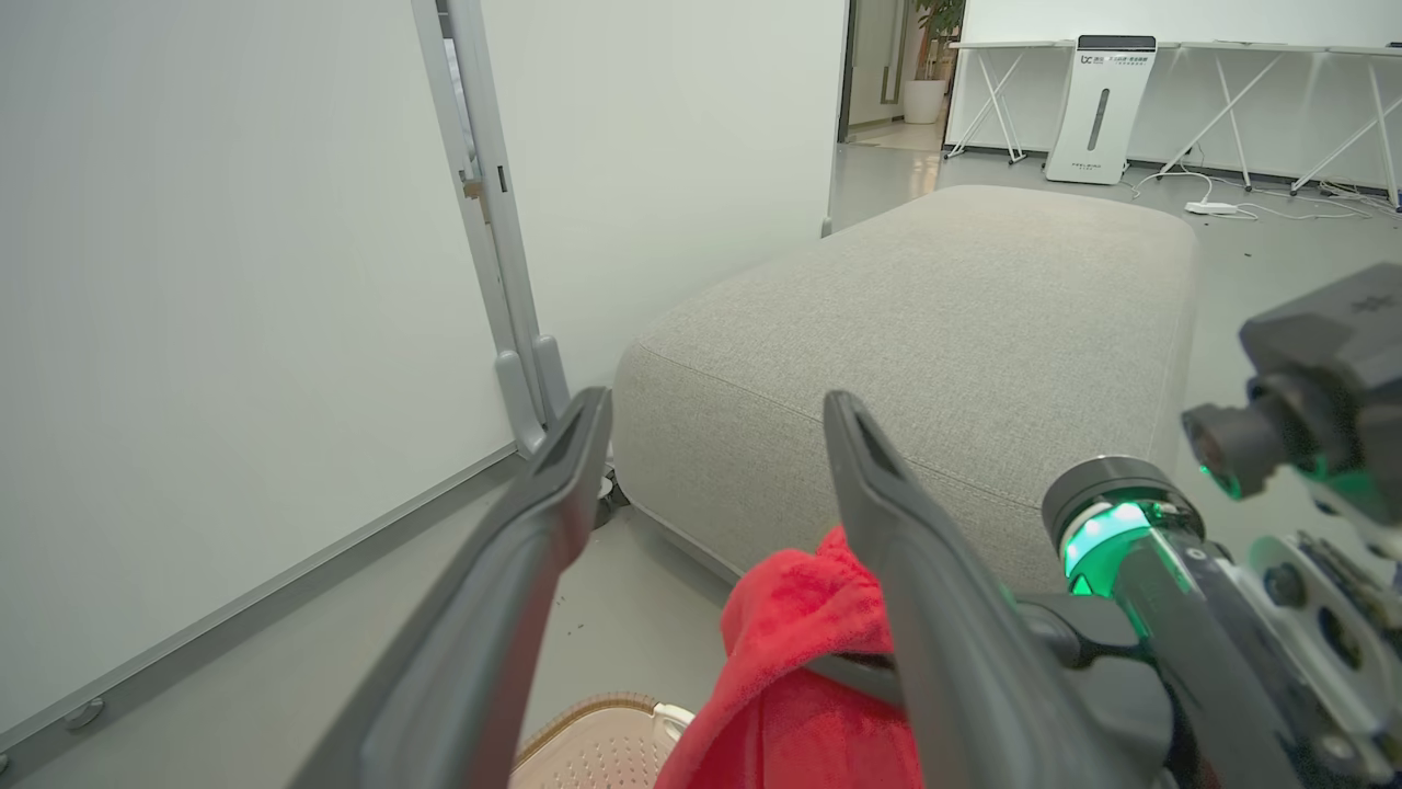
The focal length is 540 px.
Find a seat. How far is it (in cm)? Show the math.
Location: (931, 319)
Endpoints: (616, 374), (1184, 395)
Span in pixels = sqrt((1184 - 616)^2 + (395 - 374)^2) = 568 px
Real span: about 57.5 cm
Depth = focal length * real span / span in pixels = 540 * 57.5 / 568 = 54.7 cm
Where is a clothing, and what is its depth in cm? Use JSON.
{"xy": [789, 648], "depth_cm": 10.8}
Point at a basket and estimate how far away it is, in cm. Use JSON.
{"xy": [602, 752], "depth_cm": 45.8}
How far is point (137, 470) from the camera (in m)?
0.514
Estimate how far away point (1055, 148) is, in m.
2.948
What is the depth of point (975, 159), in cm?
369.9
